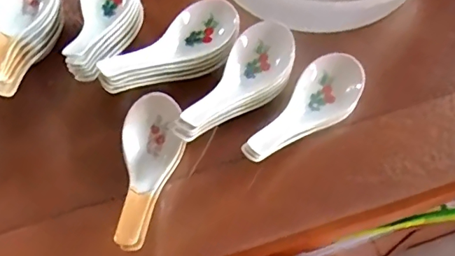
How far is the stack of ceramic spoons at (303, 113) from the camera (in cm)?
36.8
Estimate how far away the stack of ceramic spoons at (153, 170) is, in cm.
34.7
